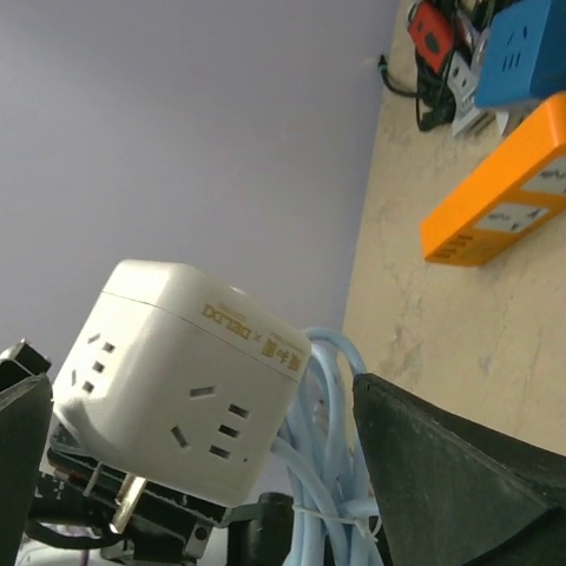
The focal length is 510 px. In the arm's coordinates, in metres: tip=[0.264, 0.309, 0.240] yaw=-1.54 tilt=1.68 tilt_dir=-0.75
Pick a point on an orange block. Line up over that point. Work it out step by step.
Orange block: at (535, 176)
Spot straight below the gripper: right of the image
Error right in the image ≈ 0.115 m (measured parallel to the ground, though from here the point appears left of the landing spot)
Error up in the image ≈ 0.144 m
Image right, in the arm's axes = (cos(yaw), sin(yaw)) = (cos(-1.54), sin(-1.54)) = (0.031, -1.000)
Image up, in the arm's axes = (-sin(yaw), cos(yaw)) = (1.000, 0.031)
Move = error right × image right + error up × image up = 0.115 × (0.031, -1.000) + 0.144 × (1.000, 0.031) = (0.148, -0.111) m
Goal = tip + move = (0.264, 0.309) + (0.148, -0.111) = (0.412, 0.198) m
Length of the move = √(0.148² + (-0.111)²) = 0.185 m
Lined up already (within 0.02 m)? 0.185 ≥ 0.02, so no
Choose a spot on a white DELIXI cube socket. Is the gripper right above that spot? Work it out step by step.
White DELIXI cube socket: at (181, 372)
Spot straight below the gripper: right of the image
Error right in the image ≈ 0.003 m
Error up in the image ≈ -0.008 m
Image right, in the arm's axes = (cos(yaw), sin(yaw)) = (cos(-1.54), sin(-1.54)) = (0.031, -1.000)
Image up, in the arm's axes = (-sin(yaw), cos(yaw)) = (1.000, 0.031)
Move = error right × image right + error up × image up = 0.003 × (0.031, -1.000) + (-0.008) × (1.000, 0.031) = (-0.008, -0.003) m
Goal = tip + move = (0.264, 0.309) + (-0.008, -0.003) = (0.256, 0.306) m
Length of the move = √((-0.008)² + (-0.003)²) = 0.009 m
Lined up (within 0.02 m)? 0.009 < 0.02, so yes
